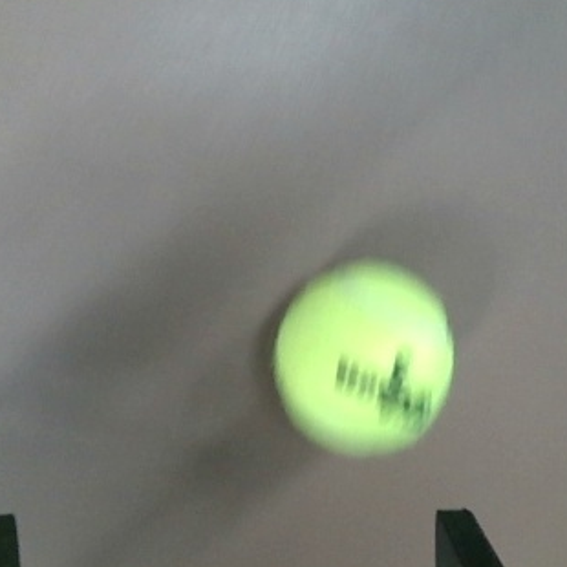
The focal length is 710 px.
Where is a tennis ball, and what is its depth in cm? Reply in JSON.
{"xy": [366, 342], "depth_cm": 25.2}
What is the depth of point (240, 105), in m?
0.289
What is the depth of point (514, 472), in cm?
33.2
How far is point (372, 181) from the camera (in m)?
0.299
